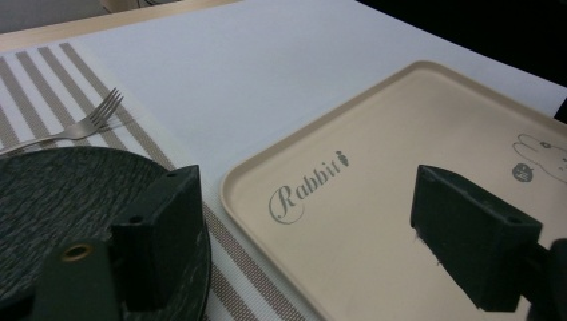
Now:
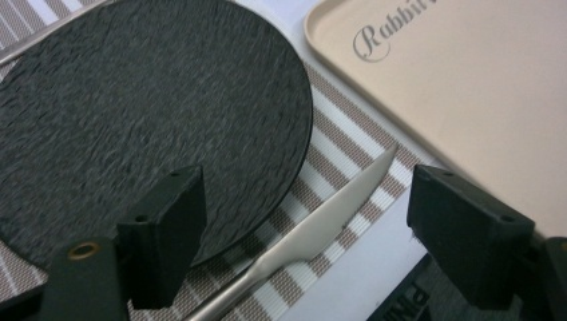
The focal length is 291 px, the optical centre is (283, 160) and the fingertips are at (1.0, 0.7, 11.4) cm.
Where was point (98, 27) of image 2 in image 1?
[3, 176]
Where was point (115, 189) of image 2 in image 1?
out of view
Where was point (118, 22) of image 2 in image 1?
[27, 171]
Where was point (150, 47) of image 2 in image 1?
[55, 199]
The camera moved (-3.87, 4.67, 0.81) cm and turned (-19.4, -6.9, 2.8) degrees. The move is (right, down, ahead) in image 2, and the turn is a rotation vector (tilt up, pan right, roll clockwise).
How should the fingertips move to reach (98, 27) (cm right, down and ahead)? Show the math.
Match in image 1: (3, 176)
Lens distortion: small
Without the rotation = (3, 176) rotated by (19.4, 6.9, -2.8) degrees = (55, 91)
Shift in y = 91 − 27 = 64 px
Pixels from centre = 91 − 160 = -69 px
Depth = (focal length × move down − pixels from centre × move ahead) ÷ shift = (291 × 4.67 − (-69) × 0.81) ÷ 64 = (1358.97 − (-55.89)) ÷ 64 = 1414.86 ÷ 64 = 22.1 cm
Right of the camera ≈ -14.2 cm
Down from the camera ≈ -10.3 cm
From the fingertips = (right, down, depth) − fingertips = (-14.2, -10.3, 22.1) − (1.0, 0.7, 11.4) = (-15.2, -11.0, 10.7) cm
Between the fingers? no
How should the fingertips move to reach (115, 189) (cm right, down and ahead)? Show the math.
Match in image 1: out of view, so can't triangulate
Depth ≈ 17.8 cm
Right of the camera = (x − centre x) × depth ÷ focal length = (115 − 283) × 17.8 ÷ 291 = -10.3 cm
Down from the camera = (y − centre y) × depth ÷ focal length = (189 − 160) × 17.8 ÷ 291 = 1.8 cm
From the fingertips = (right, down, depth) − fingertips = (-10.3, 1.8, 17.8) − (1.0, 0.7, 11.4) = (-11.3, 1.1, 6.4) cm
Between the fingers? no
